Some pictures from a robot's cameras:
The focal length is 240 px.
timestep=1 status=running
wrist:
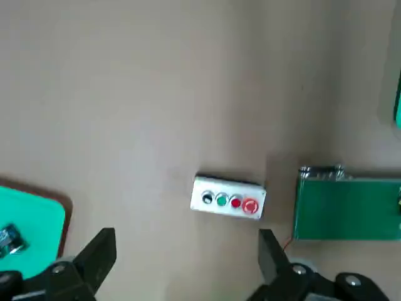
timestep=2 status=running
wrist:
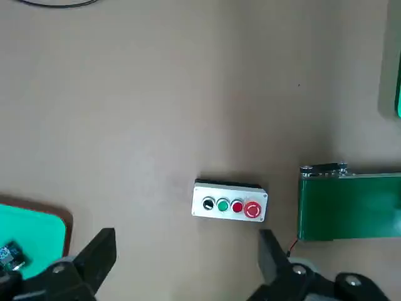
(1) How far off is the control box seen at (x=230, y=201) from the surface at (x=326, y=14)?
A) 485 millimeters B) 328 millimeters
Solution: A) 485 millimeters
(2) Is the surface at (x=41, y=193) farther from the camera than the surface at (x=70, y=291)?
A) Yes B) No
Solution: A) Yes
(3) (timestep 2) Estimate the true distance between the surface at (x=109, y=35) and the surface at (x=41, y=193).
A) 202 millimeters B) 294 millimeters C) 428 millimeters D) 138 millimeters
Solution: C) 428 millimeters
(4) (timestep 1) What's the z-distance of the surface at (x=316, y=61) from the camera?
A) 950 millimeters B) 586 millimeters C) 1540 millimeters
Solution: B) 586 millimeters
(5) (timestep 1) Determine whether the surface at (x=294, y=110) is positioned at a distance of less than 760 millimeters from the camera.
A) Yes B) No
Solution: A) Yes
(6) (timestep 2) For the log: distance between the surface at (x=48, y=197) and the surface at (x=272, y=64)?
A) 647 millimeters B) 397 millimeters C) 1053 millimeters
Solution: A) 647 millimeters
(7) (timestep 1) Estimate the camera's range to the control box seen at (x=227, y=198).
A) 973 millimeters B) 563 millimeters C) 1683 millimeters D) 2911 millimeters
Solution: B) 563 millimeters
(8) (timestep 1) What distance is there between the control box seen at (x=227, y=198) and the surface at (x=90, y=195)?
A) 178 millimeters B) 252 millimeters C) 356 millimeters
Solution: C) 356 millimeters
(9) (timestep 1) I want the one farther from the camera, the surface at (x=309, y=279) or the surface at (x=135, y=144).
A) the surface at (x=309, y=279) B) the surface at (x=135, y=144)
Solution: B) the surface at (x=135, y=144)
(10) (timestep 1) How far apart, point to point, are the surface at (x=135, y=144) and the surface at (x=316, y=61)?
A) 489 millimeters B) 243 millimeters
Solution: A) 489 millimeters
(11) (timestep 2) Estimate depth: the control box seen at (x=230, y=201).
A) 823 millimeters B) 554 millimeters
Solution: B) 554 millimeters
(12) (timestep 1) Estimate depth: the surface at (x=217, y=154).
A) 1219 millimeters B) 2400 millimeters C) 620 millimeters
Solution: C) 620 millimeters
